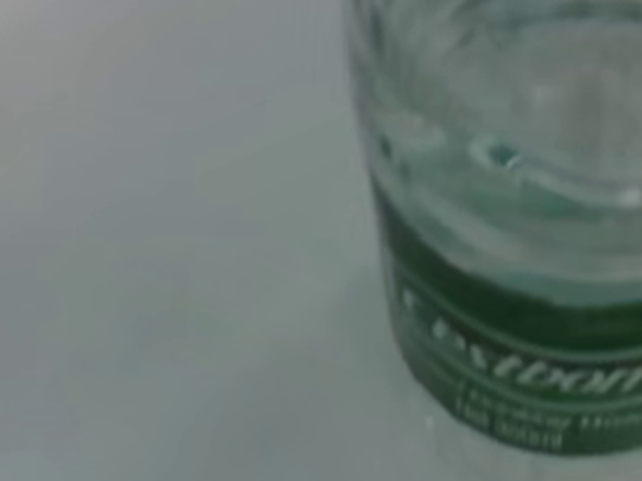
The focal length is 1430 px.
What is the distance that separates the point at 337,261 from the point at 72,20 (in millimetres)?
80

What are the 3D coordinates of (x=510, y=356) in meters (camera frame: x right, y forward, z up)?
(0.024, 0.184, -0.015)

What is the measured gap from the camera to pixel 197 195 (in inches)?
10.79

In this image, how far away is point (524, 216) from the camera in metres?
0.159

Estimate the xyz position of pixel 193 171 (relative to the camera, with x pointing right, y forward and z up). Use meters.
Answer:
(-0.024, 0.277, 0.013)

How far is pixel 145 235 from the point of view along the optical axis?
27.1 centimetres

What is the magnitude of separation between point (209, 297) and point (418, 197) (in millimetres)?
102

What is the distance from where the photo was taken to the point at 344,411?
0.816 feet

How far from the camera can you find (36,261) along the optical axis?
0.887ft

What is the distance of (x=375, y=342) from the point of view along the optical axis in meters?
0.255

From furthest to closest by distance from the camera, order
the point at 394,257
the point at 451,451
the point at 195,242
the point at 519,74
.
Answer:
the point at 195,242 → the point at 451,451 → the point at 394,257 → the point at 519,74

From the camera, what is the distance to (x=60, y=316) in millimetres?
264

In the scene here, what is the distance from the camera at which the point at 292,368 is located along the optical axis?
0.833 feet

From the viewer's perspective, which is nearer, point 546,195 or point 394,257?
point 546,195

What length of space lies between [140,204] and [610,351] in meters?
0.121

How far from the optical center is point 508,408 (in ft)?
0.654

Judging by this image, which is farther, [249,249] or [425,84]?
[249,249]

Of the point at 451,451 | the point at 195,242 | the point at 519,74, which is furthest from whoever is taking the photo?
the point at 195,242

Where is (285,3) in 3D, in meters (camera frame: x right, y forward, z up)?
(-0.007, 0.295, 0.048)

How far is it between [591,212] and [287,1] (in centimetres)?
15.1

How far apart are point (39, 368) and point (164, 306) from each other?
25 mm

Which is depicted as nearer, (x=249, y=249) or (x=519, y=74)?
(x=519, y=74)
